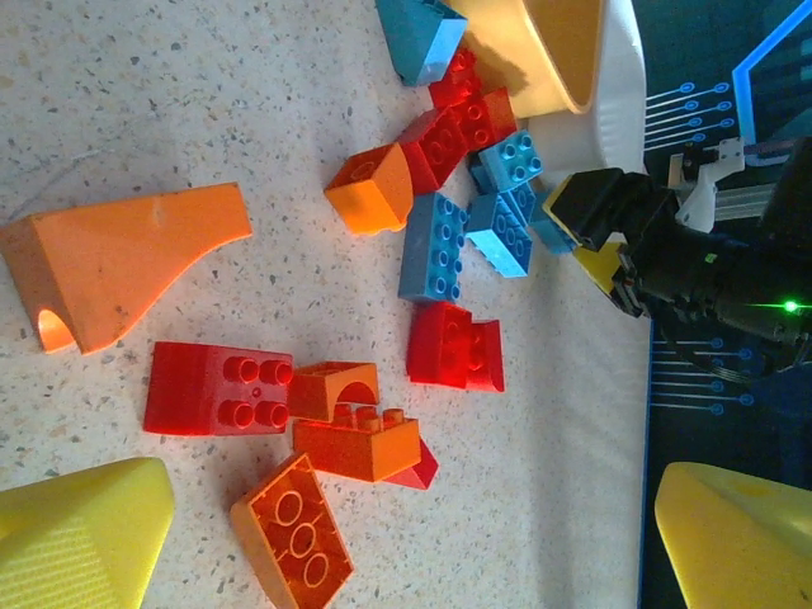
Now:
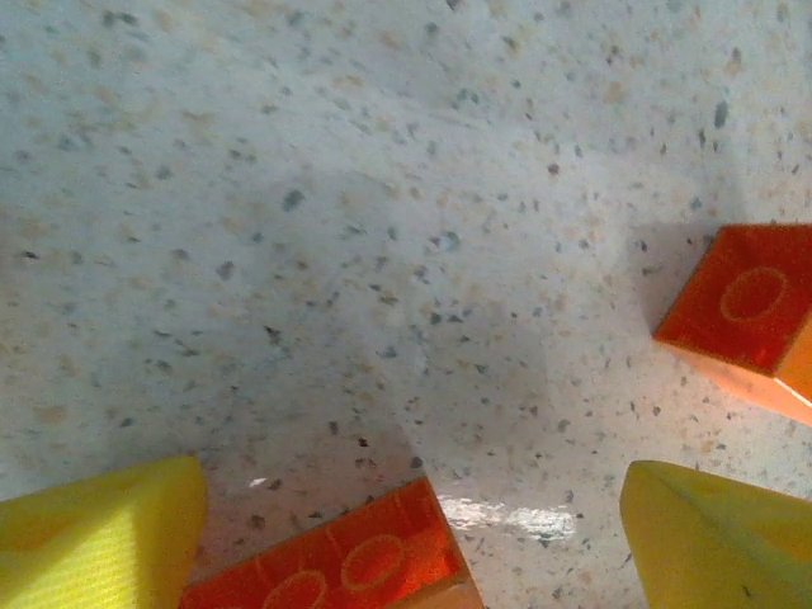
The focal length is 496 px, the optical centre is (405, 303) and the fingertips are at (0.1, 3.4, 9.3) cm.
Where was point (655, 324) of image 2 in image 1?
[325, 185]
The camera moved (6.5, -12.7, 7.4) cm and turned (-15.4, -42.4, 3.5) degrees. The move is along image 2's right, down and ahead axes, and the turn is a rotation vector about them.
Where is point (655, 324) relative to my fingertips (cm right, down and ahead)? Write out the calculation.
Same point in image 1: (325, 185)
Lens distortion: small
Without the rotation = (325, 185) rotated by (15.4, 42.4, -3.5) degrees = (732, -22)
Shift in y = -22 - 324 = -346 px
Pixels from centre = -22 - 303 = -325 px
Depth = (focal length · move down - pixels from centre · move ahead) / shift = (496 · (-12.7) - (-325) · 7.4) / (-346) = (-6299.2 - (-2405)) / (-346) = -3894.2 / (-346) = 11.3 cm
Right of the camera = (x - centre x) · depth / focal length = (655 - 405) · 11.3 / 496 = 5.7 cm
Down from the camera = (y - centre y) · depth / focal length = (324 - 303) · 11.3 / 496 = 0.5 cm
From the fingertips = (right, down, depth) - fingertips = (5.7, 0.5, 11.3) - (0.1, 3.4, 9.3) = (5.6, -2.9, 2.0) cm
Would closing now pinch that exact spot? no
